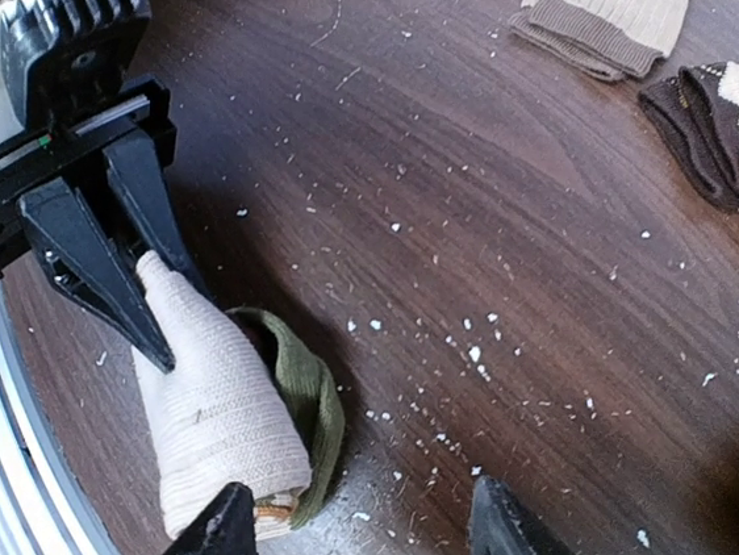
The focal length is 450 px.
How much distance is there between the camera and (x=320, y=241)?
190mm

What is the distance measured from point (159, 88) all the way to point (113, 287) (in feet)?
0.28

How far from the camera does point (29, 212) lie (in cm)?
11.6

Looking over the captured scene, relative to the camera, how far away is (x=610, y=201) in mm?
174

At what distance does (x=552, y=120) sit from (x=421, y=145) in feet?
0.21

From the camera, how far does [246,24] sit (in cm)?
24.6

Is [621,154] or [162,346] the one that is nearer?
[162,346]

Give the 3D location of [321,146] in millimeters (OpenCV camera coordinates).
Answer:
(-23, -62, 205)

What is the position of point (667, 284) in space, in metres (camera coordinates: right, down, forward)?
(0.125, 0.004, 0.159)

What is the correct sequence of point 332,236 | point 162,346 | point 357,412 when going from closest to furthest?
1. point 162,346
2. point 357,412
3. point 332,236

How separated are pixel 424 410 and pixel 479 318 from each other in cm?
4.1

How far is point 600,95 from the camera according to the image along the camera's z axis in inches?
7.47

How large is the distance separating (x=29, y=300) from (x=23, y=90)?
0.605ft

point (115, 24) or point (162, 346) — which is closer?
point (115, 24)

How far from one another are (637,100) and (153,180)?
8.83 inches

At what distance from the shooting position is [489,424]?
157mm

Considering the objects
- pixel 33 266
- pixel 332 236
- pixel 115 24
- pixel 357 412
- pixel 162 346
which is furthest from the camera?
pixel 33 266

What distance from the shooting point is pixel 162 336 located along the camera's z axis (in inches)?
5.42

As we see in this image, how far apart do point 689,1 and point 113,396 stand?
1.335ft

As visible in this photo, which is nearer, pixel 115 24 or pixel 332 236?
pixel 115 24

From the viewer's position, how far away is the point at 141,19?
0.09 metres

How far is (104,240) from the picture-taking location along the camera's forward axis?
0.431 feet

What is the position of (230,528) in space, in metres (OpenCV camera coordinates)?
(-0.028, 0.051, 0.078)
